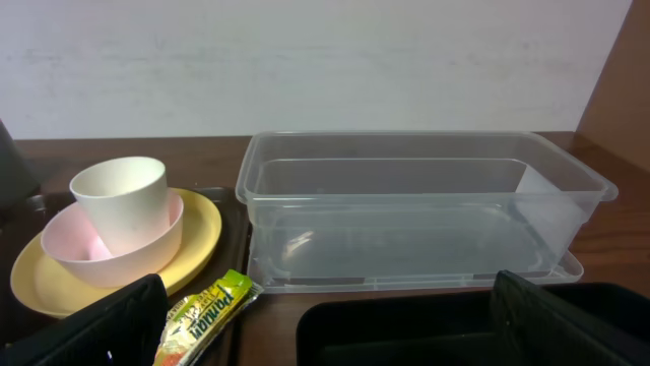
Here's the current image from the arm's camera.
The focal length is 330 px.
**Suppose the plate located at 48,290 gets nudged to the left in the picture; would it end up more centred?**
No

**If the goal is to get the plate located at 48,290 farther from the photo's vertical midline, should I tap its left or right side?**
Right

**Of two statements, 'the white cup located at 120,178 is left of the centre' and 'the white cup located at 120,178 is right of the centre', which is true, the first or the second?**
The first

